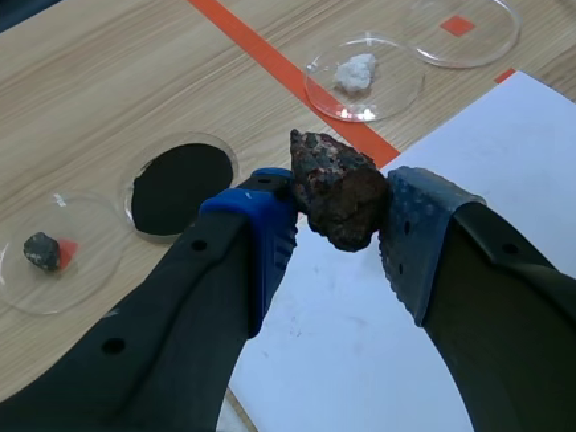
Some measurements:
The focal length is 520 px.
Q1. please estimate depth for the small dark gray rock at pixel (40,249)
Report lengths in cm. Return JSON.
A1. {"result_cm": 34.0}

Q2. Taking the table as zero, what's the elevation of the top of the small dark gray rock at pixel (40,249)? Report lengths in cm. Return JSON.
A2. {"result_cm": 2.0}

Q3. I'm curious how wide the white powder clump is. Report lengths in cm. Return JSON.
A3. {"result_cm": 2.9}

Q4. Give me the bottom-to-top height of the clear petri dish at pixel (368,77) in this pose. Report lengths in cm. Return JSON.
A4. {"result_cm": 1.6}

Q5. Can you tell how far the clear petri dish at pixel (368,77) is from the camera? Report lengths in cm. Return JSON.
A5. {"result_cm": 39.5}

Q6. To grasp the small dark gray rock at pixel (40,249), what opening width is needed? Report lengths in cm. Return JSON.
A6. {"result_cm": 2.6}

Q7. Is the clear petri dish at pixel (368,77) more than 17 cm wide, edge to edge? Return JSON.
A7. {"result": false}

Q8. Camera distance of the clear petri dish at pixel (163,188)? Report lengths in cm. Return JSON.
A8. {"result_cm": 37.4}

